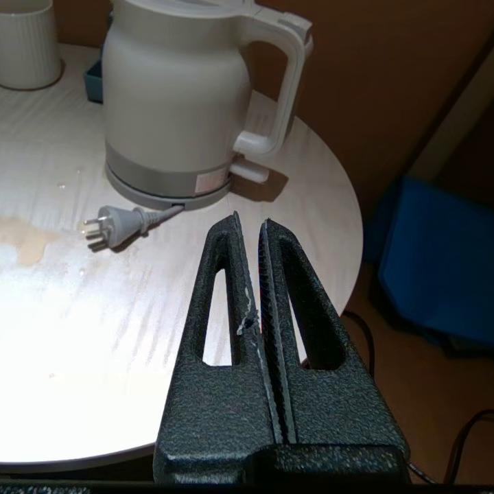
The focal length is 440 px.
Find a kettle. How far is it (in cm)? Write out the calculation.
Position in the image: (184, 103)
Edges: (103, 105), (294, 105)
Apparent size = 294 - 103 = 191 px
Physical size ≈ 17.1 cm
Distance from the camera = focal length * physical size / apparent size = 440 * 17.1 / 191 = 39.4 cm
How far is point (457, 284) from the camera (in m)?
0.72
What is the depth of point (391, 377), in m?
0.69
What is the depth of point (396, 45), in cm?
68.6
